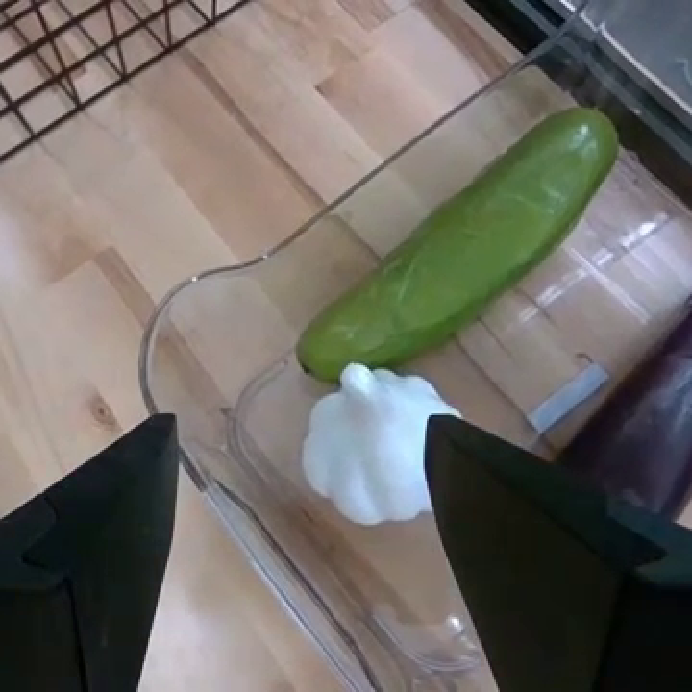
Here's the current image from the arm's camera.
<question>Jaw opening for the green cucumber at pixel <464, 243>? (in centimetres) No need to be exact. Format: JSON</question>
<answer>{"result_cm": 4}</answer>
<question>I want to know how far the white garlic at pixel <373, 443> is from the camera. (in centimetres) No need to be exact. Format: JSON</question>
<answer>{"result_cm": 22}</answer>
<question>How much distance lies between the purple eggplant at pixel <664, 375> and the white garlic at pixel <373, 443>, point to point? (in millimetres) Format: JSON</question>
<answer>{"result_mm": 116}</answer>
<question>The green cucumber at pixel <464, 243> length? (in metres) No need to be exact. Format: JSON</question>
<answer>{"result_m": 0.16}</answer>
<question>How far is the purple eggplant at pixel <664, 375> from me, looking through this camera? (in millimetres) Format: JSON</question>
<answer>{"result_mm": 232}</answer>
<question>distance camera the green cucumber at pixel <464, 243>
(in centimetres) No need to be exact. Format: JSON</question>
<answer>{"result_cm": 24}</answer>
